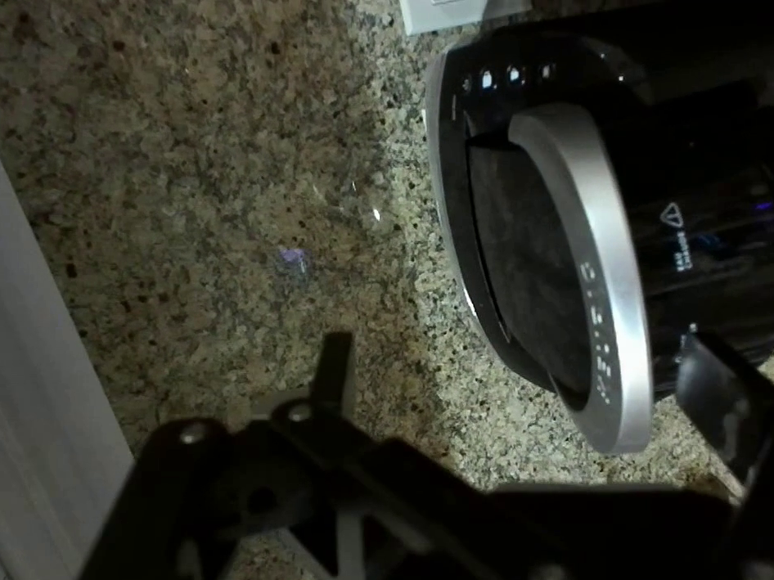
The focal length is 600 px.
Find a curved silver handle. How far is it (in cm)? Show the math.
Location: (554, 132)
Endpoints: (552, 104), (628, 452)
Size in the image = √((628 - 552)² + (452 - 104)²) = 356 px
Actual size ≈ 12.3 cm
Distance = focal length × actual size / size in the image = 600 × 12.3 / 356 = 20.7 cm
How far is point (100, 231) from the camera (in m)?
0.450
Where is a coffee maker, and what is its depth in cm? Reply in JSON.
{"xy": [677, 141], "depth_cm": 21.7}
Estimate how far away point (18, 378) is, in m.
0.412
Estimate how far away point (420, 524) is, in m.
0.080
